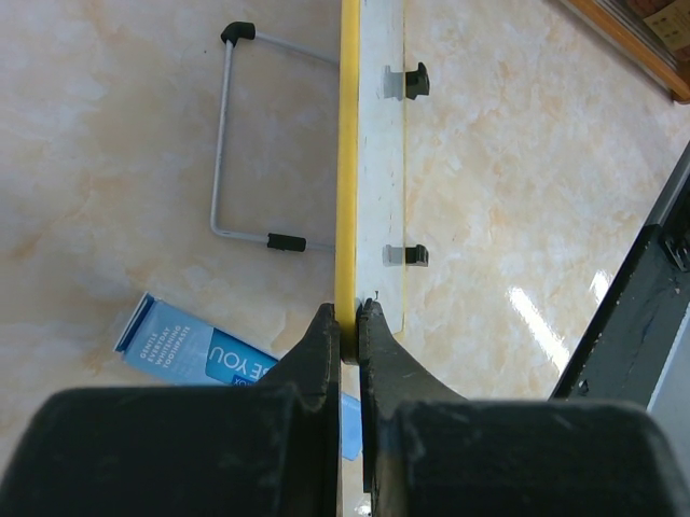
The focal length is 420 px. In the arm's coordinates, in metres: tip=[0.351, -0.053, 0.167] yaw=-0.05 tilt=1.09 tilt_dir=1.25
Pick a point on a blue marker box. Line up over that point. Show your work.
Blue marker box: pixel (164, 341)
Where the gripper would land: (252, 317)
Error right in the picture ≈ -0.055 m
Error up in the picture ≈ -0.015 m
Picture right, in the arm's axes = (cos(yaw), sin(yaw)) = (cos(-0.05), sin(-0.05)) = (0.999, -0.050)
Picture up, in the arm's axes = (-sin(yaw), cos(yaw)) = (0.050, 0.999)
Move = error right × picture right + error up × picture up = -0.055 × (0.999, -0.050) + (-0.015) × (0.050, 0.999) = (-0.056, -0.012) m
Target = tip + move = (0.351, -0.053) + (-0.056, -0.012) = (0.295, -0.065) m
Length of the move = √((-0.056)² + (-0.012)²) = 0.057 m
Lined up already (within 0.02 m)? 0.057 ≥ 0.02, so no
